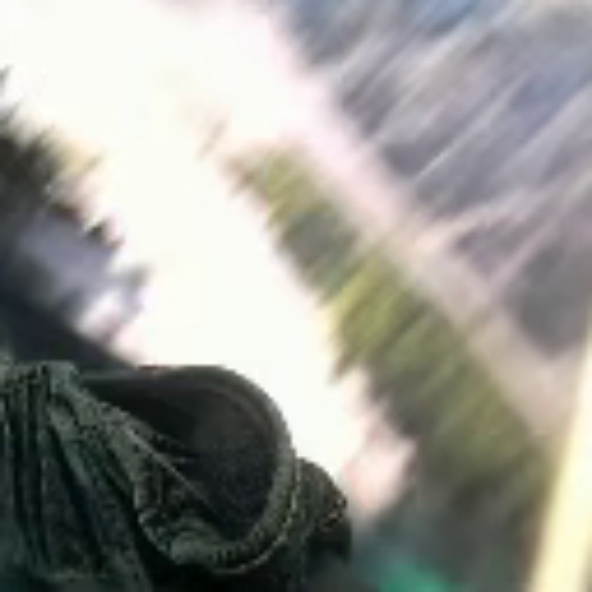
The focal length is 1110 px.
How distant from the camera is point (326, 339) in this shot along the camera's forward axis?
1.725 feet

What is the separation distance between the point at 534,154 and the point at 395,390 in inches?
7.66

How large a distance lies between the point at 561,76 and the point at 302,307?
0.272 m

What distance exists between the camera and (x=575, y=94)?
69.8cm

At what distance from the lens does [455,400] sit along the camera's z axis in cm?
56.4

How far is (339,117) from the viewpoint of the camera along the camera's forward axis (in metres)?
0.576

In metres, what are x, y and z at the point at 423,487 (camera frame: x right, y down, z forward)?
(0.061, 0.092, 0.533)

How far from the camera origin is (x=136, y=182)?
48.9 cm

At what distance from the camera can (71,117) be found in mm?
478

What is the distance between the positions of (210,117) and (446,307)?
15.7cm

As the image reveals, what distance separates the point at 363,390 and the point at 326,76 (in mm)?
166

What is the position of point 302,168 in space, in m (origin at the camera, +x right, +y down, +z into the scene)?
(0.003, -0.062, 0.551)

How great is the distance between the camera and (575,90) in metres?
0.700

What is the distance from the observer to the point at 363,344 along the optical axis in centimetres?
53.9

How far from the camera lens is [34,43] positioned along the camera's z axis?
47.8cm

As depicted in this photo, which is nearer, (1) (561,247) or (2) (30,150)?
(2) (30,150)

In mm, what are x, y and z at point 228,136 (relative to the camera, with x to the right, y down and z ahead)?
(-32, -75, 529)

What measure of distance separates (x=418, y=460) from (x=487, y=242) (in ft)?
0.458

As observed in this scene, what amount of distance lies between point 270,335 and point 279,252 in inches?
1.69
